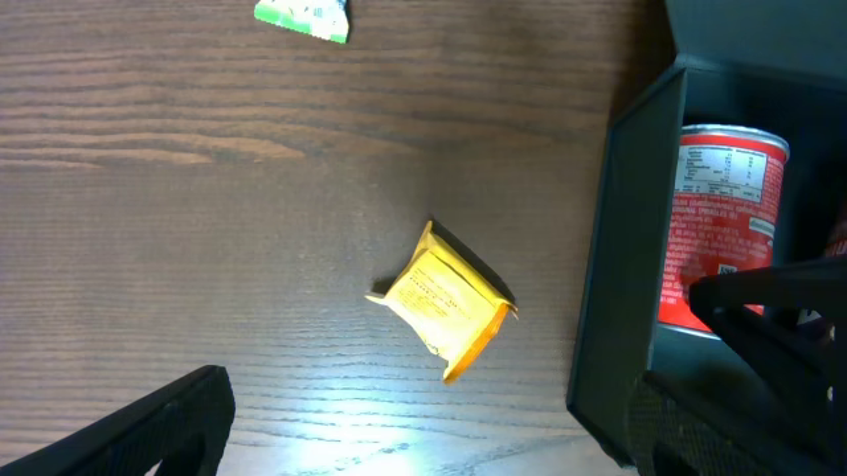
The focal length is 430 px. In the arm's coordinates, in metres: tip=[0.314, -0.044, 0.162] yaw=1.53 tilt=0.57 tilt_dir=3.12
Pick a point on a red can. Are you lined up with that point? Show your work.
Red can: at (733, 158)
Where the gripper would land: (426, 328)
Offset right in the picture ≈ 0.147 m
Offset up in the picture ≈ 0.085 m
Picture right, in the arm's axes = (cos(yaw), sin(yaw)) = (cos(1.53), sin(1.53)) = (0.041, 0.999)
Picture up, in the arm's axes = (-sin(yaw), cos(yaw)) = (-0.999, 0.041)
Move = offset right × picture right + offset up × picture up = 0.147 × (0.041, 0.999) + 0.085 × (-0.999, 0.041) = (-0.079, 0.150) m
New position = tip + move = (0.314, -0.044) + (-0.079, 0.150) = (0.235, 0.106) m
Distance to move = √((-0.079)² + 0.150²) = 0.170 m
Lined up (within 0.02 m)? 0.170 ≥ 0.02, so no
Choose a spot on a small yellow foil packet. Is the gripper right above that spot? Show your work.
Small yellow foil packet: at (442, 298)
Where the gripper would land: (426, 328)
Offset right in the picture ≈ 0.009 m
Offset up in the picture ≈ 0.016 m
Picture right, in the arm's axes = (cos(yaw), sin(yaw)) = (cos(1.53), sin(1.53)) = (0.041, 0.999)
Picture up, in the arm's axes = (-sin(yaw), cos(yaw)) = (-0.999, 0.041)
Move = offset right × picture right + offset up × picture up = 0.009 × (0.041, 0.999) + 0.016 × (-0.999, 0.041) = (-0.016, 0.010) m
New position = tip + move = (0.314, -0.044) + (-0.016, 0.010) = (0.298, -0.034) m
Distance to move = √((-0.016)² + 0.010²) = 0.019 m
Lined up (within 0.02 m)? 0.019 < 0.02, so yes
